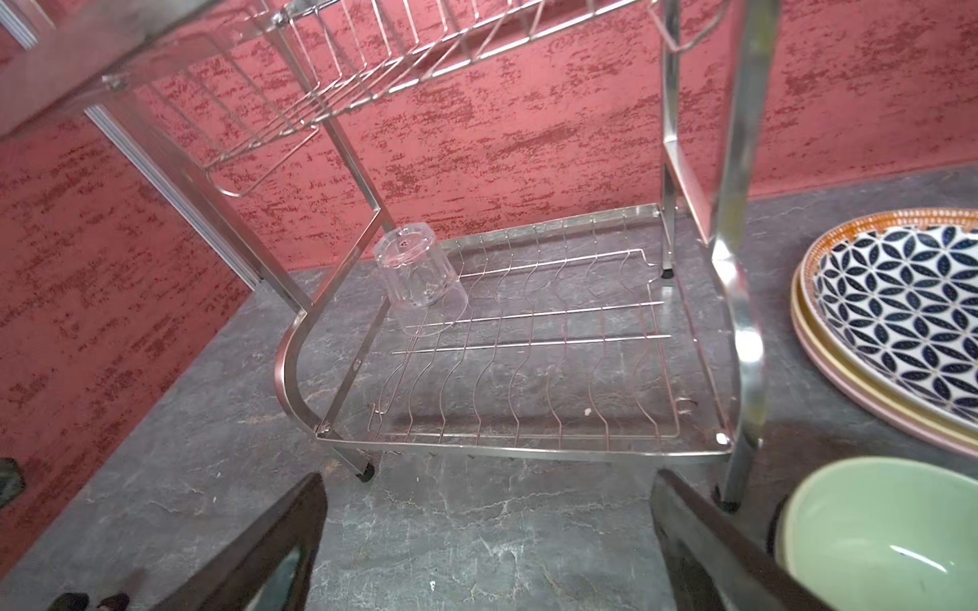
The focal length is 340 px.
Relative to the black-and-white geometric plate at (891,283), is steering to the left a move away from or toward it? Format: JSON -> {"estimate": "away from"}
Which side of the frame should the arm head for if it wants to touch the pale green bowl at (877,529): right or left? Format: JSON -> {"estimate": "right"}
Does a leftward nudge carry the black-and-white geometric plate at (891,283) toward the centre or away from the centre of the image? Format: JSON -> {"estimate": "toward the centre"}
